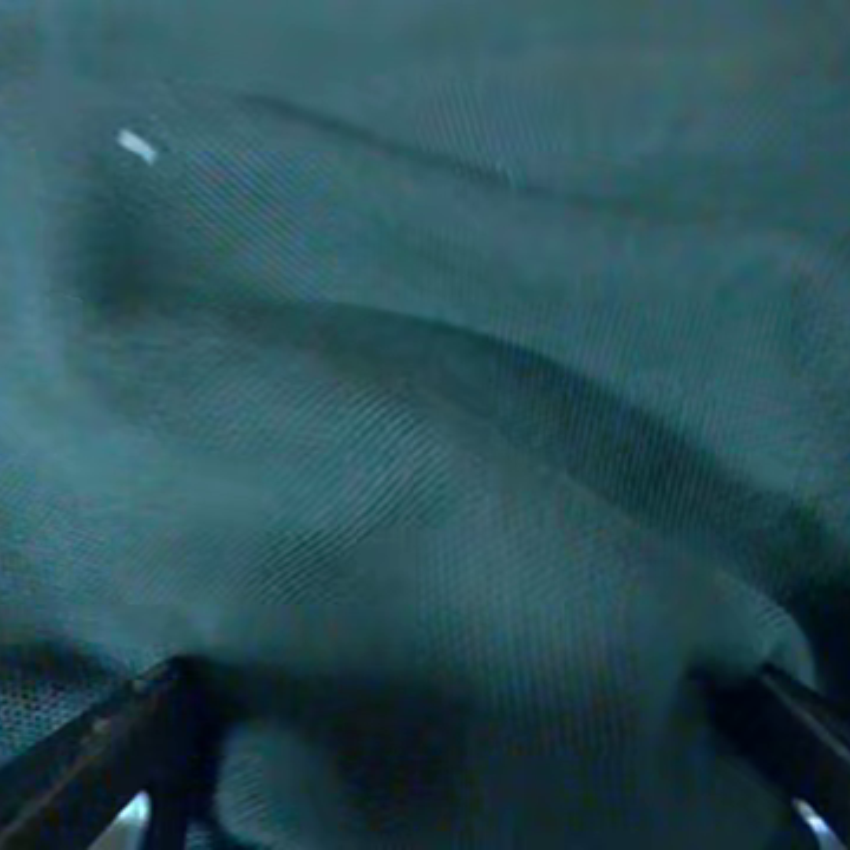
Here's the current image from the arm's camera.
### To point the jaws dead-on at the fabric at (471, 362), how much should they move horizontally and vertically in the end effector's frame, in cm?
0.1 left; 3.6 up

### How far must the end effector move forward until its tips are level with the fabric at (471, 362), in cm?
2.3

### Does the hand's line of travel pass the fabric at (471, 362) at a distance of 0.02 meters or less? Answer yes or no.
No

